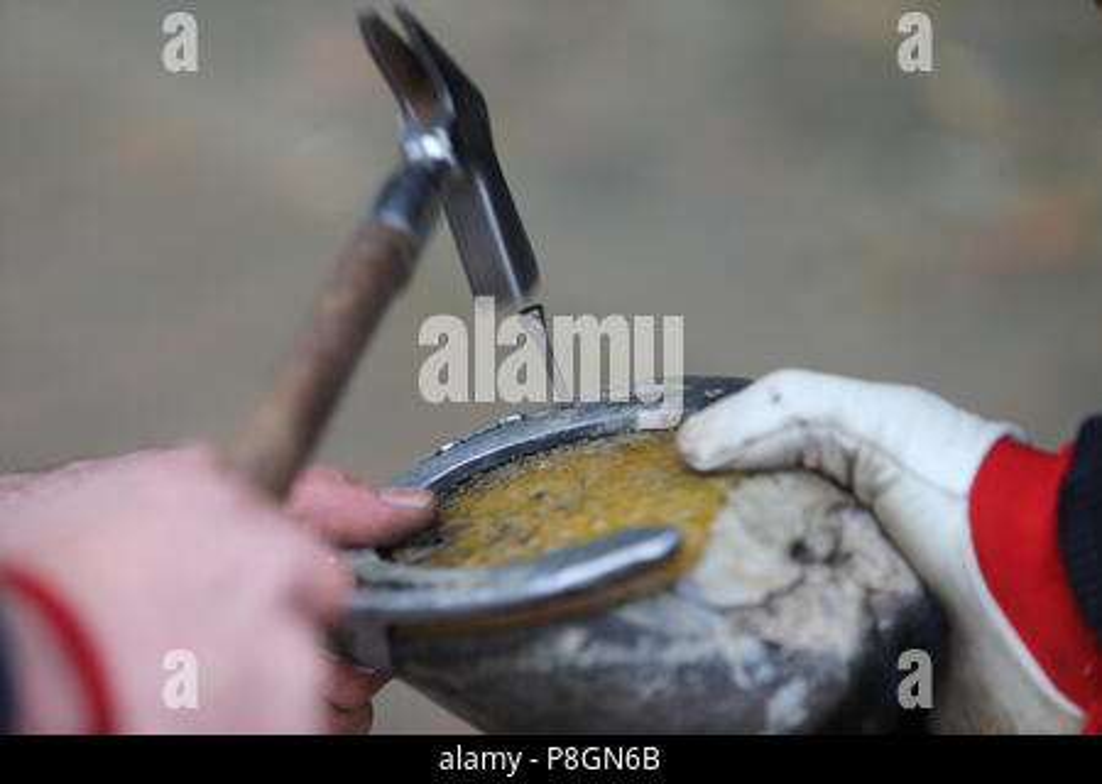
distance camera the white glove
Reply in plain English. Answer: The camera is separated from the white glove by 67.4 cm.
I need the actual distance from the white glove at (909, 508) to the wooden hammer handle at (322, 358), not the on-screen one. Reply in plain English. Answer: Between the white glove at (909, 508) and the wooden hammer handle at (322, 358), the distance is 22.0 cm.
